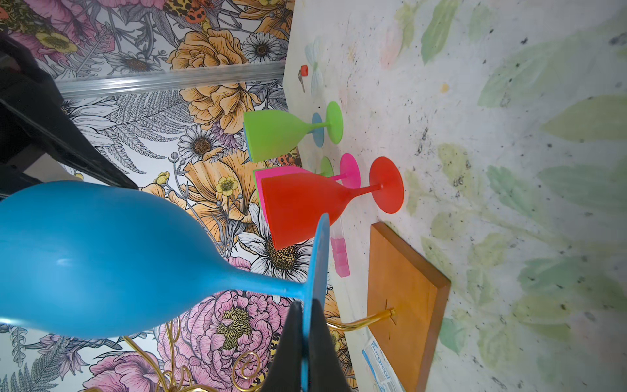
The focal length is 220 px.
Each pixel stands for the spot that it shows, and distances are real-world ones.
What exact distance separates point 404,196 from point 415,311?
0.426ft

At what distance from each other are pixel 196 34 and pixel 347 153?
0.544m

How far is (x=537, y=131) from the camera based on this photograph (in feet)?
0.464

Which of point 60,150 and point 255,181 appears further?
point 255,181

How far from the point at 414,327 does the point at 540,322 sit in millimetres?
137

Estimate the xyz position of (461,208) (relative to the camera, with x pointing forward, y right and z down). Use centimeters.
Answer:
(20.3, 14.3, 1.6)

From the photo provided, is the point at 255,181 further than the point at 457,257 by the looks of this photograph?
Yes

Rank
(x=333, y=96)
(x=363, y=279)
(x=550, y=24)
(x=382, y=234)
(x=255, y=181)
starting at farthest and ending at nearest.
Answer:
(x=255, y=181), (x=363, y=279), (x=333, y=96), (x=382, y=234), (x=550, y=24)

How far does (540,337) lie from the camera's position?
6.39 inches

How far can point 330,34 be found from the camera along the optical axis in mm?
375

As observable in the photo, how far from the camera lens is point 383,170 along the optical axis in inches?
11.92

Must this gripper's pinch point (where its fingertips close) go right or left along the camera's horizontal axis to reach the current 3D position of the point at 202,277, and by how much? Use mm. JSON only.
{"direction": "left", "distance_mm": 52}

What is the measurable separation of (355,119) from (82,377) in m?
0.840

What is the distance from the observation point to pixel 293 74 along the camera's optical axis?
2.046ft

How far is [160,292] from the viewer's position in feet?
0.339

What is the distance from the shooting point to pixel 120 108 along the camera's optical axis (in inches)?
26.52

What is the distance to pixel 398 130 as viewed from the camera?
0.264 m

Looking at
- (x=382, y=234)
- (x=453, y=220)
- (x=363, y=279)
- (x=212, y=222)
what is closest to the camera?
(x=453, y=220)

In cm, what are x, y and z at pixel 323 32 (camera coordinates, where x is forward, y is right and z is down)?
(39.6, 3.0, -26.5)

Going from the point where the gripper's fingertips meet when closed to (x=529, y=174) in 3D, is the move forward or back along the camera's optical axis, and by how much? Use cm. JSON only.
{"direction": "forward", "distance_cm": 5.5}

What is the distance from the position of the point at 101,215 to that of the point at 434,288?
0.274 meters

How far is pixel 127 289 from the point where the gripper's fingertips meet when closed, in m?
0.080

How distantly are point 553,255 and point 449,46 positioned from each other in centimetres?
16.5

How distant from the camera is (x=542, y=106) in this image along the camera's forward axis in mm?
137

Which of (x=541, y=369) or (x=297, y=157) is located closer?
(x=541, y=369)

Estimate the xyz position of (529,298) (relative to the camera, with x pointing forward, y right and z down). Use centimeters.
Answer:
(16.5, 16.6, 7.6)

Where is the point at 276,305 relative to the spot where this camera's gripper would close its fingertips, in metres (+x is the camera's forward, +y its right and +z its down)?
(0.552, -0.089, 0.267)
